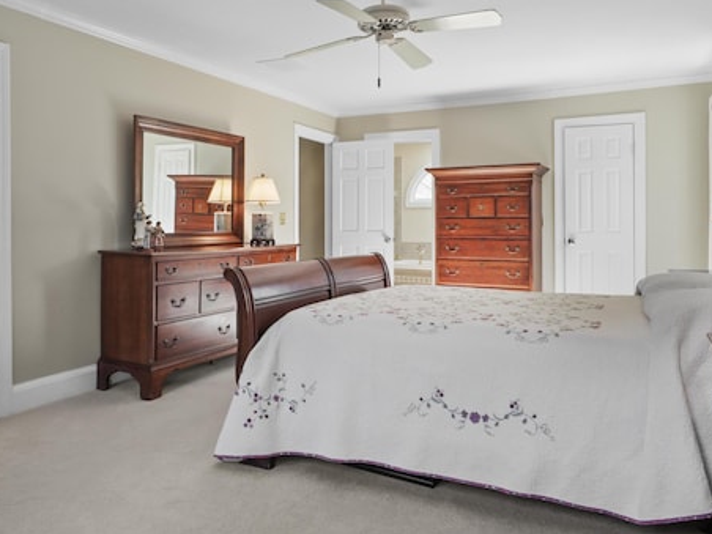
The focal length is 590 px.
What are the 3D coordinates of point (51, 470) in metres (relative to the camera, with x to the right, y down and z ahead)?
(-1.40, 0.93, 2.74)

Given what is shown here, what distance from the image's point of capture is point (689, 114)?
5.48 meters

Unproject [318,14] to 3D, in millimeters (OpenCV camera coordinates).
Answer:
(-242, -1640, 3776)

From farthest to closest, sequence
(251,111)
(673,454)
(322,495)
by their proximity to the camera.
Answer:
1. (251,111)
2. (322,495)
3. (673,454)

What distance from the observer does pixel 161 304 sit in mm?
3953

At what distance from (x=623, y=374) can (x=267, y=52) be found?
11.9 feet

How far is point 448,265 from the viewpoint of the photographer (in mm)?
5934

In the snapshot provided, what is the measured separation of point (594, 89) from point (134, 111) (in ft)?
14.1

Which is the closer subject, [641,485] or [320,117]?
[641,485]

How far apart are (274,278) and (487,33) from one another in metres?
2.49

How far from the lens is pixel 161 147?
4.46 metres

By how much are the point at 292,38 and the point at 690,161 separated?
3841 mm

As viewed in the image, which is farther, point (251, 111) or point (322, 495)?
point (251, 111)

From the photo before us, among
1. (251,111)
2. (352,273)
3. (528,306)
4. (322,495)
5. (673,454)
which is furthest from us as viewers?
(251,111)

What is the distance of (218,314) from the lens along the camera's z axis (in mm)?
4470

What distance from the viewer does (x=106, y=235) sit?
4.16 metres

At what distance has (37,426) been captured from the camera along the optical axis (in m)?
3.35

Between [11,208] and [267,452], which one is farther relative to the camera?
[11,208]

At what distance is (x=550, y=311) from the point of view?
2.92m

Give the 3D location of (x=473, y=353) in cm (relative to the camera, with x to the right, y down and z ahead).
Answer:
(47, 35, 244)

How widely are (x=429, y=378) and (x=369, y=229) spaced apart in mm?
4260

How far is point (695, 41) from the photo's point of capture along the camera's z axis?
174 inches

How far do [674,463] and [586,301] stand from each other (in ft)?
4.22
